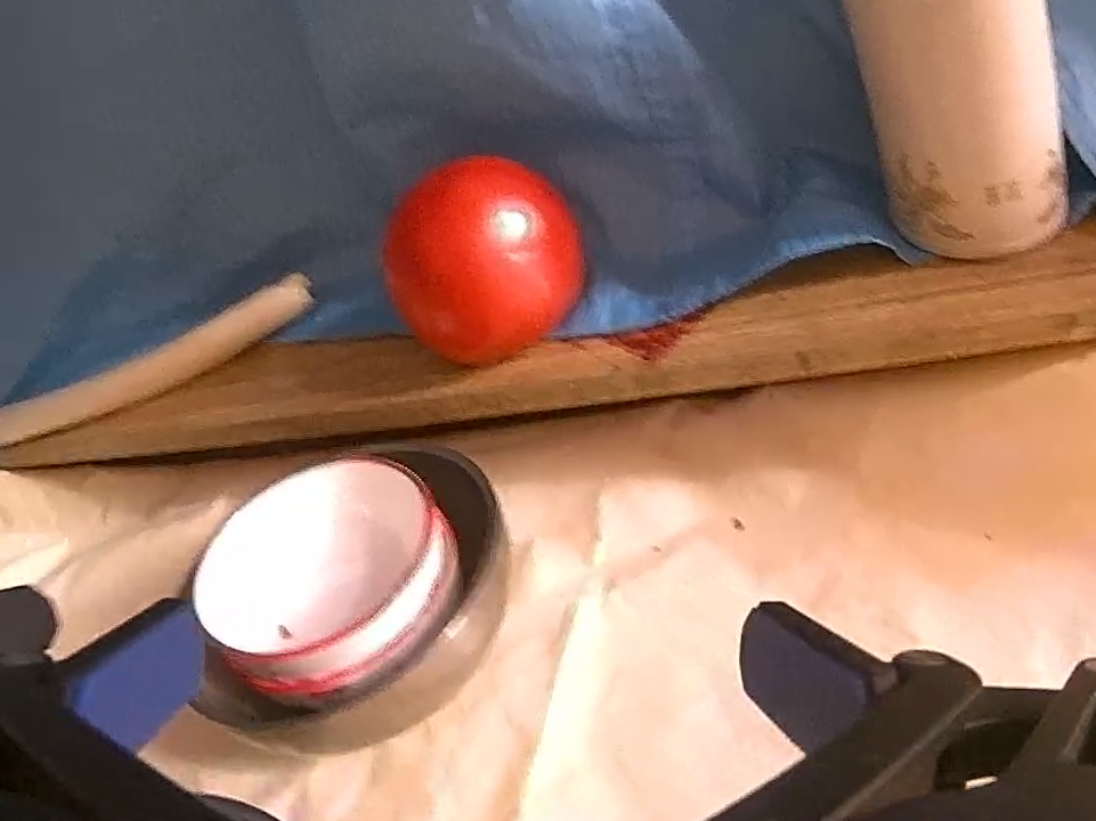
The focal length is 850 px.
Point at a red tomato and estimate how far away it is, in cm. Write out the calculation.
Location: (485, 255)
Edges: (433, 169), (531, 346)
Size in the image = sqrt((531 - 433)^2 + (346 - 169)^2) = 202 px
Physical size ≈ 6.9 cm
Distance = focal length * physical size / size in the image = 850 * 6.9 / 202 = 29.0 cm
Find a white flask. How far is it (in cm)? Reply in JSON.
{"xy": [957, 67], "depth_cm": 19.6}
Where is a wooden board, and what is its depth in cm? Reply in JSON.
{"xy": [803, 330], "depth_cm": 24.4}
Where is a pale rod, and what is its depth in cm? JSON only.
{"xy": [143, 389], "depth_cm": 38.6}
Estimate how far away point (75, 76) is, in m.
0.333
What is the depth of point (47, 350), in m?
0.418
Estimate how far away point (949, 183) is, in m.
0.219
